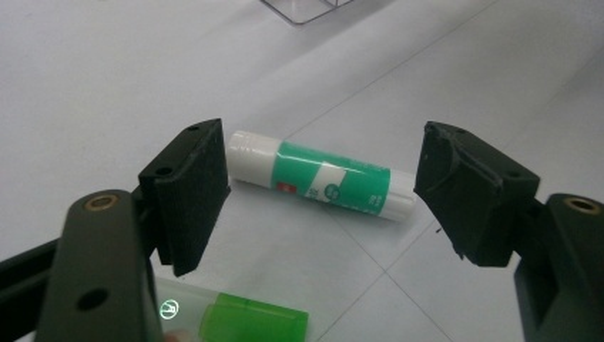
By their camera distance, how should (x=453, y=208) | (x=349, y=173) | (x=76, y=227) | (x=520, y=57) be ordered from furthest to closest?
(x=520, y=57), (x=349, y=173), (x=453, y=208), (x=76, y=227)

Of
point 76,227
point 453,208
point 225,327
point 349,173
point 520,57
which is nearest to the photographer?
point 76,227

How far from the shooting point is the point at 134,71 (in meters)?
0.211

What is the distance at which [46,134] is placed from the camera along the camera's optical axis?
7.12 inches

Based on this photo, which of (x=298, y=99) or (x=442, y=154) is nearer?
(x=442, y=154)

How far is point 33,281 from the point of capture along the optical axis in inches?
2.49

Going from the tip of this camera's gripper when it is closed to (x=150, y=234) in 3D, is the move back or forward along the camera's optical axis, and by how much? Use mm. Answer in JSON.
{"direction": "back", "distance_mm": 29}

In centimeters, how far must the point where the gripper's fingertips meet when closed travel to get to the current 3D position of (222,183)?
3.5

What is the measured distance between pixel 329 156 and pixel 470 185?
3.13 inches

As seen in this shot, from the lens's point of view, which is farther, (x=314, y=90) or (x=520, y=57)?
(x=520, y=57)

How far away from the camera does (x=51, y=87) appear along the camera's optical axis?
19.9cm

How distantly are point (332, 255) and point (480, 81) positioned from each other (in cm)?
17.2

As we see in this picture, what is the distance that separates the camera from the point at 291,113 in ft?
0.655

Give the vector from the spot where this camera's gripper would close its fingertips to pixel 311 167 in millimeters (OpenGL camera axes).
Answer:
(0, -3, -42)

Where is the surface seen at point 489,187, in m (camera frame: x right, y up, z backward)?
(0.046, -0.004, -0.076)

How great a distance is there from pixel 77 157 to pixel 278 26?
0.169 m

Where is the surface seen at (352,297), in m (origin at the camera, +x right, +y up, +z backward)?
(0.023, -0.058, -0.143)

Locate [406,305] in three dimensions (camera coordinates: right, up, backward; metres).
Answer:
(0.048, -0.062, -0.143)

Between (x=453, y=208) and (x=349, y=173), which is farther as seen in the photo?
(x=349, y=173)

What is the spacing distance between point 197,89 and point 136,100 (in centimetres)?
3.9

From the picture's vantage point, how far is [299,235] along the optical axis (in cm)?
15.8

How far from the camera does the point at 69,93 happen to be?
198 millimetres

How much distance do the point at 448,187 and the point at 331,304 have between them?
0.080 m

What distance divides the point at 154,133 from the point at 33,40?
0.433 feet

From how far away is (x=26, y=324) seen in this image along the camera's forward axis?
62mm

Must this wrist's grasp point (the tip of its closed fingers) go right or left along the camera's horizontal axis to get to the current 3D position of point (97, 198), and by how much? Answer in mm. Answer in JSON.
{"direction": "left", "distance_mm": 56}

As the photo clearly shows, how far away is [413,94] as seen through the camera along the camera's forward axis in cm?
21.3
